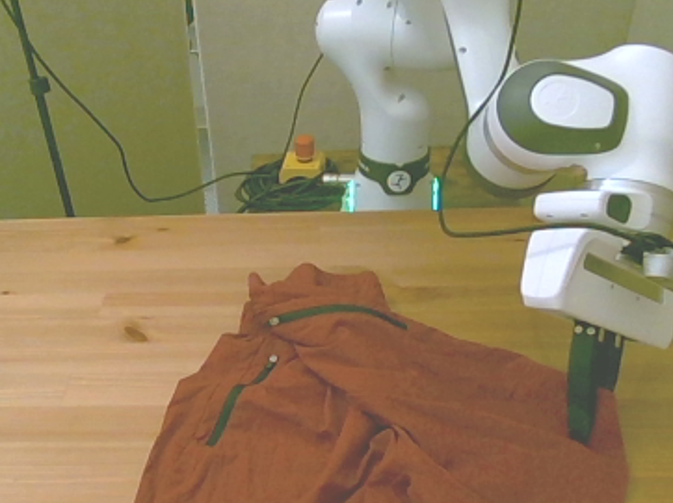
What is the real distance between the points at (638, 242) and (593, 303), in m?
0.07
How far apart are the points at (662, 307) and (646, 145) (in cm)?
15.3
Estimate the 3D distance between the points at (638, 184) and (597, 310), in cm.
11.2
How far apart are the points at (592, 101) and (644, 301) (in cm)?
18.4
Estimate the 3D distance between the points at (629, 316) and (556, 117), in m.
0.18
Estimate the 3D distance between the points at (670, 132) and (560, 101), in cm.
9.8
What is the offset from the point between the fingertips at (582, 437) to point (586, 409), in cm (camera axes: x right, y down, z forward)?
-0.2, -2.6, -1.2
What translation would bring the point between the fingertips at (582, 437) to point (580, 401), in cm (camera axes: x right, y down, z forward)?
-0.4, -3.2, -0.7
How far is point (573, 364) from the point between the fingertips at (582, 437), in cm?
6.3
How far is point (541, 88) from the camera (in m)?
0.61
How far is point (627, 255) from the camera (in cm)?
61.4
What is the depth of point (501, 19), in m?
0.74
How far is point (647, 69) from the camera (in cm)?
62.6
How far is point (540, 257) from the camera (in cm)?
58.8
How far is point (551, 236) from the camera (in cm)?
58.8
